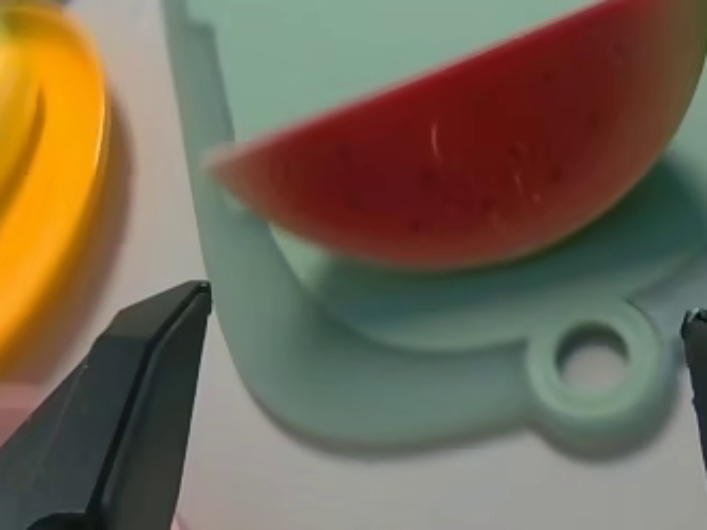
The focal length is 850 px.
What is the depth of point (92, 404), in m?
0.091
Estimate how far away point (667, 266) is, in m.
0.227
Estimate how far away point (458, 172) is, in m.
0.219
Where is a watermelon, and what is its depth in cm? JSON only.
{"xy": [485, 159], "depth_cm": 21.6}
